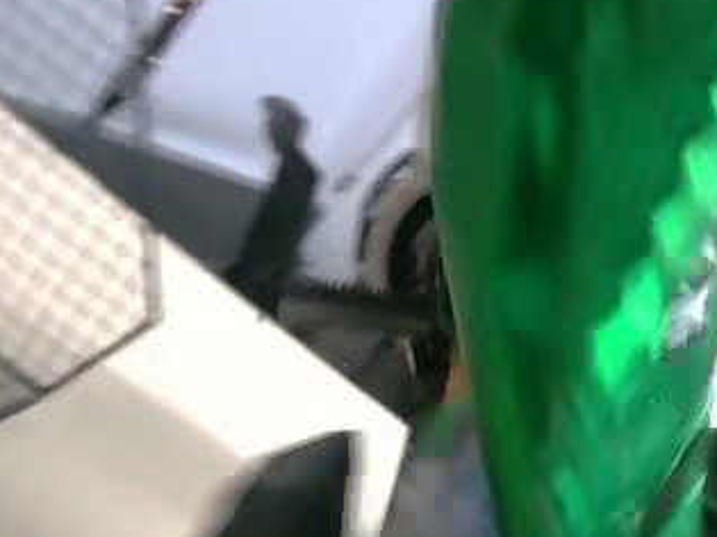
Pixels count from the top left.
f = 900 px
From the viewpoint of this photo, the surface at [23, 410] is 440 millimeters away.
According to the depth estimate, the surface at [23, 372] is 472 millimeters from the camera.
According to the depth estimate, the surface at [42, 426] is 438 millimeters from the camera.
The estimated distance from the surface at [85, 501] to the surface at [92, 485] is 15 millimeters.
